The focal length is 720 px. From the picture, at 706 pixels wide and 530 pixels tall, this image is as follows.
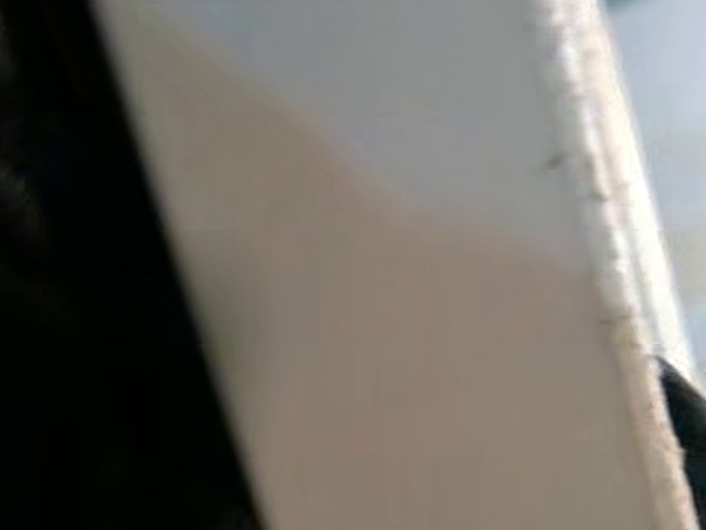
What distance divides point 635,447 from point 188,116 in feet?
0.153

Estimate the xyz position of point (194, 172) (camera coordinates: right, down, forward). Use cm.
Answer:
(-1.4, -0.8, 6.3)

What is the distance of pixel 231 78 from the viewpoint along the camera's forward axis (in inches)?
2.43

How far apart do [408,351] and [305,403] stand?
10mm

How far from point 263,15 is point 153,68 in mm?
11

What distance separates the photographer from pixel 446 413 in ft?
0.197

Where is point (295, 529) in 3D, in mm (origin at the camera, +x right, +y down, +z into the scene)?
(-5, 24, 64)

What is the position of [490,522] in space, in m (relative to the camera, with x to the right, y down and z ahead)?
(0.012, 0.022, 0.060)

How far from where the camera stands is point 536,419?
0.058m

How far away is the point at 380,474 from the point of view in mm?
61

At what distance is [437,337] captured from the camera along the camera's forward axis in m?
0.060

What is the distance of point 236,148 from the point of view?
0.062 metres

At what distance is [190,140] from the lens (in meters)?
0.063

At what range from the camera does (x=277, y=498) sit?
0.210ft

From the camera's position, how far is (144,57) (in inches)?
2.50

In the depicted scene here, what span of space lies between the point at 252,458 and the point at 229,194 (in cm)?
2.4

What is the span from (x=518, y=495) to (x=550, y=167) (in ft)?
0.089

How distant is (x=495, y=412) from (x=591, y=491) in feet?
0.033
